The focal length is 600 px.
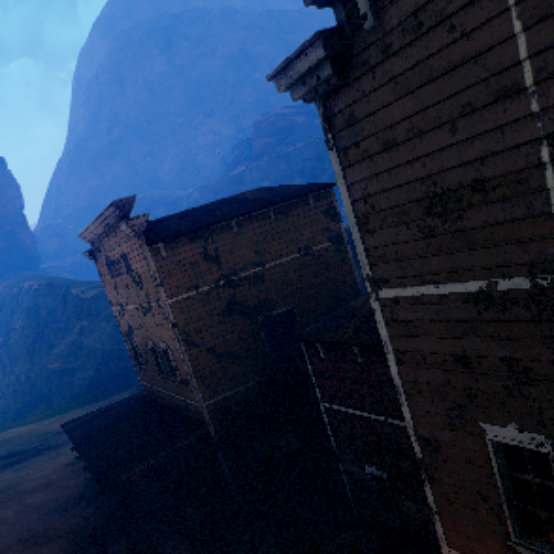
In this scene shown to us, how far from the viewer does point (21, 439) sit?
1970 inches

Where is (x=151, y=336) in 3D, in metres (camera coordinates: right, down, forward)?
(-5.28, 2.60, 24.97)

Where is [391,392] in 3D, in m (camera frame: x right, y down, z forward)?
(2.68, 2.81, 14.15)

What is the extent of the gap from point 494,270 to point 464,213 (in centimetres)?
66

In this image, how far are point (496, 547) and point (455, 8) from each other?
20.5 feet

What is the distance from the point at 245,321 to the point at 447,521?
1504 cm

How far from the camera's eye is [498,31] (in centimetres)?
561

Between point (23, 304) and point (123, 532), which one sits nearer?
point (123, 532)

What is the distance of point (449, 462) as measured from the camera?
7923 mm

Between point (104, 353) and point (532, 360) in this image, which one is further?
point (104, 353)

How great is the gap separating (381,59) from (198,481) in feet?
61.2

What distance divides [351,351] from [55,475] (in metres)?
28.5

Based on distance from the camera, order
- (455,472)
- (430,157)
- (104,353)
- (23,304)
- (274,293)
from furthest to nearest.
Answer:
(23,304) > (104,353) > (274,293) > (455,472) > (430,157)

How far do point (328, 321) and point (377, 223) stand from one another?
29.7 feet

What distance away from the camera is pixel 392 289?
7.90 m

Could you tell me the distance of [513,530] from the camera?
7.11m

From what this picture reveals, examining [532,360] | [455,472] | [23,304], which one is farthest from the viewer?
[23,304]

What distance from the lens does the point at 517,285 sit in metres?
6.12

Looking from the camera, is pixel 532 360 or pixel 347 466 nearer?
pixel 532 360

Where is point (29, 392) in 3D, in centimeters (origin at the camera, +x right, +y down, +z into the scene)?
(-2682, 1269, 6274)

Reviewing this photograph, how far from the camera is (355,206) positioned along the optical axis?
8134 mm

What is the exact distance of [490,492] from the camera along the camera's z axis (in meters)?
7.35

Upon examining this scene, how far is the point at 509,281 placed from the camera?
6.19 m
